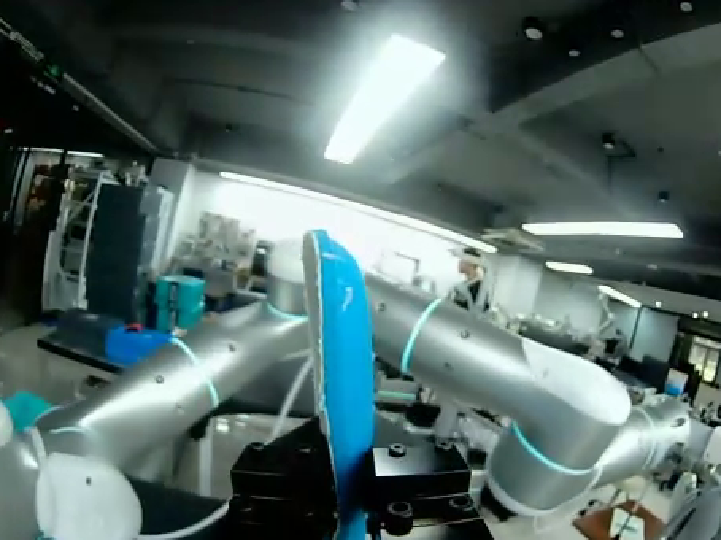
Query: What's the camera depth reading for the spot at pixel (273, 110), in feet? Roughly is fine.
Result: 12 feet
